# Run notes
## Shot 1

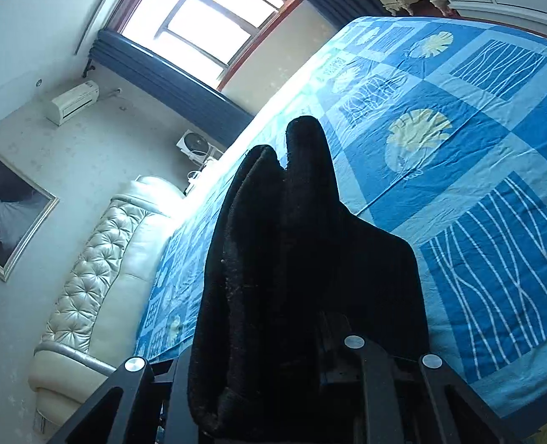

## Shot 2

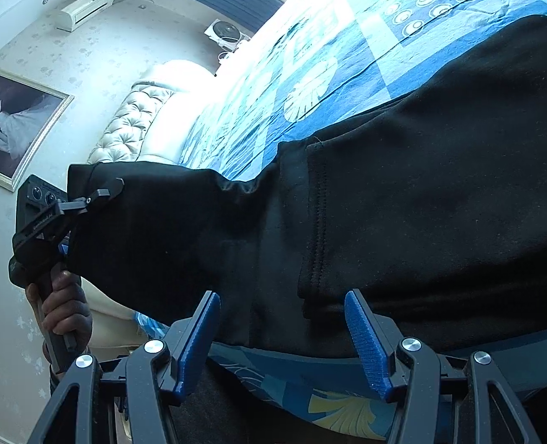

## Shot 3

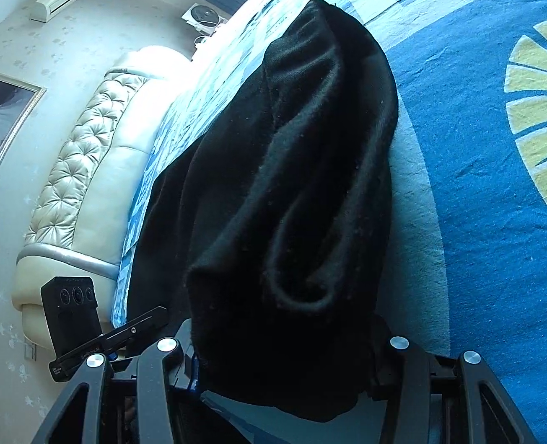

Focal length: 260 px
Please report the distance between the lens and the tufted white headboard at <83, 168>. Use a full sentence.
Measured from the camera, the tufted white headboard at <83, 168> is 104 centimeters away.

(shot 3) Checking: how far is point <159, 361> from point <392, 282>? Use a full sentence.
In the real scene, point <159, 361> and point <392, 282> are separated by 9 centimeters, point to point.

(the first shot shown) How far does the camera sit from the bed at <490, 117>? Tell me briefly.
The scene depth at the bed at <490, 117> is 22 centimeters.

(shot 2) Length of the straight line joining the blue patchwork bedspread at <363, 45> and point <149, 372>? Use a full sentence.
The distance of the blue patchwork bedspread at <363, 45> from point <149, 372> is about 38 centimeters.

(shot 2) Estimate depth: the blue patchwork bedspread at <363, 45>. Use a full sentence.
The blue patchwork bedspread at <363, 45> sits 27 centimeters from the camera.

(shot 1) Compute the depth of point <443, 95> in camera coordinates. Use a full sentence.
The estimated depth of point <443, 95> from the camera is 31 centimeters.

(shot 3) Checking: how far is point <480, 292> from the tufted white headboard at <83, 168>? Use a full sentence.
Measured in 3D, the distance from point <480, 292> to the tufted white headboard at <83, 168> is 146 centimeters.

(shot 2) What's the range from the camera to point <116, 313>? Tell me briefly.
The camera sees point <116, 313> at a depth of 104 centimeters.

